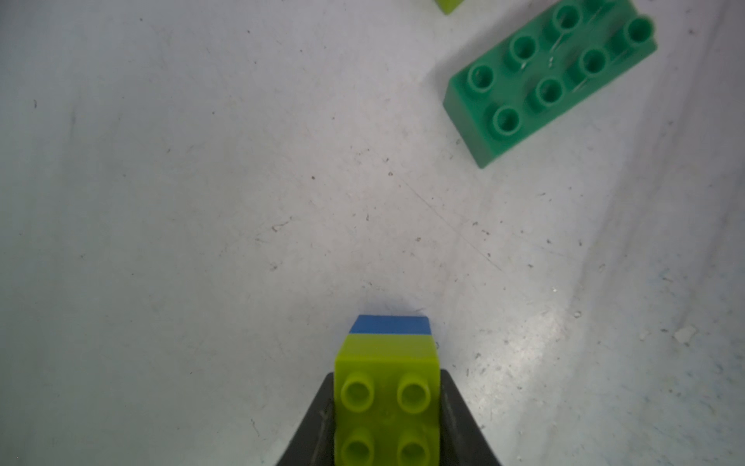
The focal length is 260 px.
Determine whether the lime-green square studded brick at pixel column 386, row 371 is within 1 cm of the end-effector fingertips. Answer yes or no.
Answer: no
